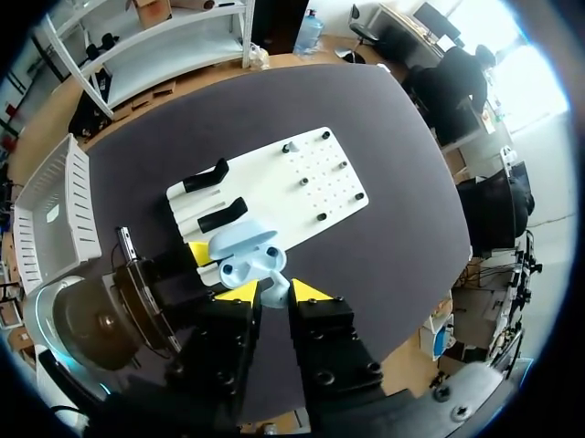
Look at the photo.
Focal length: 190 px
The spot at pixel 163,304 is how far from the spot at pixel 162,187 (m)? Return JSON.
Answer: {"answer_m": 0.194}
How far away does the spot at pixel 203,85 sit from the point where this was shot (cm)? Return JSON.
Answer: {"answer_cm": 109.9}
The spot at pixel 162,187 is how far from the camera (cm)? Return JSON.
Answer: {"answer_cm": 26.3}
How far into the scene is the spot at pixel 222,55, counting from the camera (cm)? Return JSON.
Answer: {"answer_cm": 99.6}
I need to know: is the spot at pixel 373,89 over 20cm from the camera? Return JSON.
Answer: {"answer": true}
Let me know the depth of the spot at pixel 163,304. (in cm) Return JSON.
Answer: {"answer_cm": 13.7}
